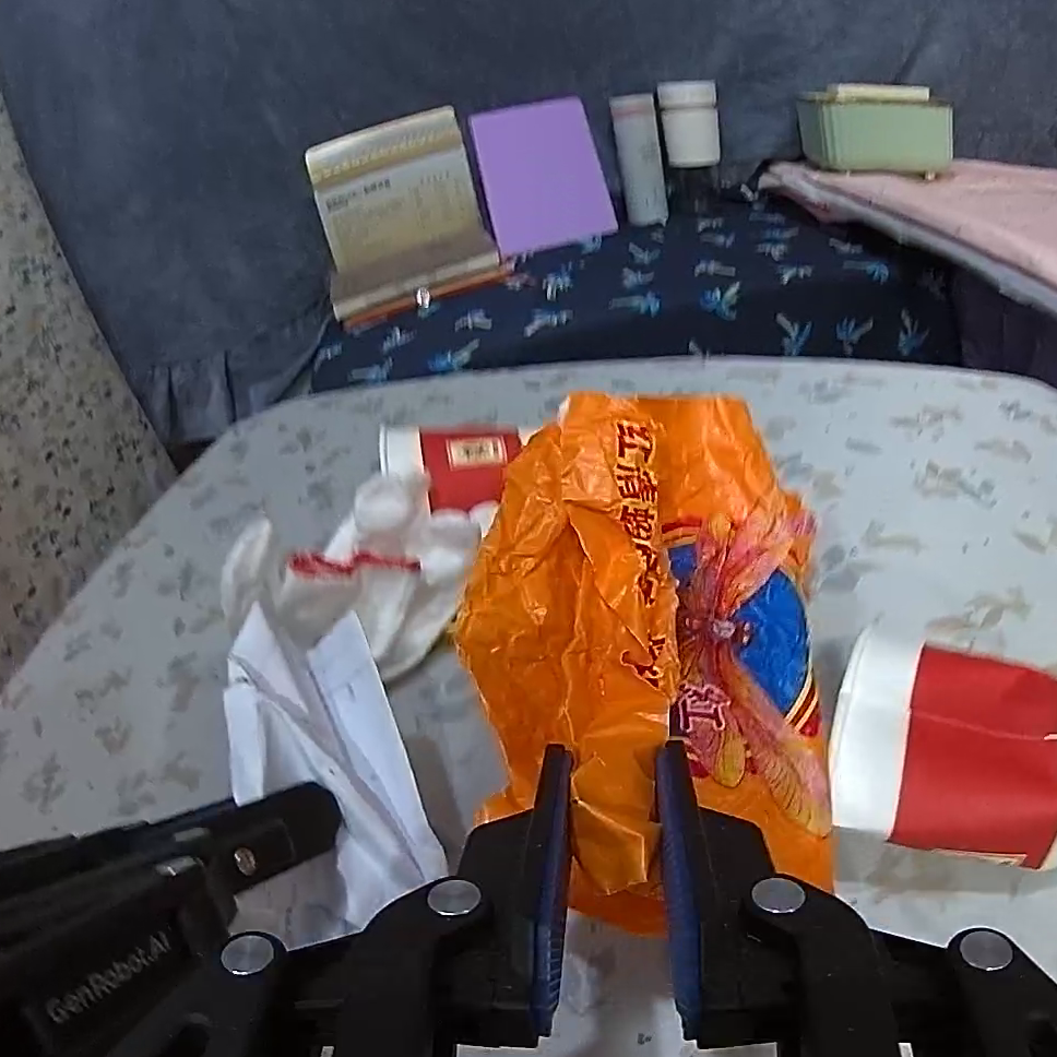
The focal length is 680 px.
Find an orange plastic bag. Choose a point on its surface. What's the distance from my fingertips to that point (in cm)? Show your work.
Where the fingertips would meet: pixel (623, 788), depth ≈ 12.9 cm
Orange plastic bag: pixel (633, 598), depth ≈ 13.6 cm
Ahead = object depth - fingertip depth = 13.6 - 12.9 = 0.7 cm
Right of the fingertips ≈ 0.2 cm
Down from the fingertips ≈ -3.7 cm
Distance = √(ahead² + right² + down²) = √(0.7² + 0.2² + (-3.7)²) = 3.8 cm
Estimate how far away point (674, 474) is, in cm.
16.5
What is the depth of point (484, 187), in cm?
77.1
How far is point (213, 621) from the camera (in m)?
0.320
